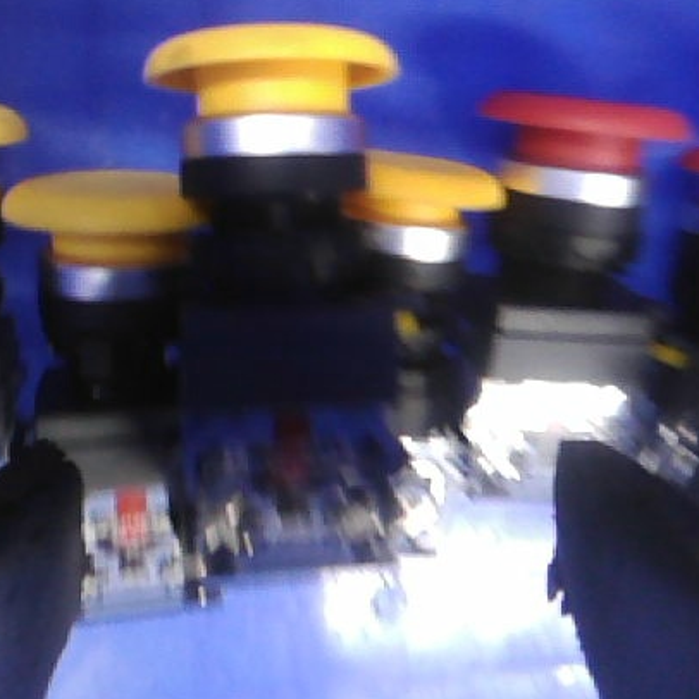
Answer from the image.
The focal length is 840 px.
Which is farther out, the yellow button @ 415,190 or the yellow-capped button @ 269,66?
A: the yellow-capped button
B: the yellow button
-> B
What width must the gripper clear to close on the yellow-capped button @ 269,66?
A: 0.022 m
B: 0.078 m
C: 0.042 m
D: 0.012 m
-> D
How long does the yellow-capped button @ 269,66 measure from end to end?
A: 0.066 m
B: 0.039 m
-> B
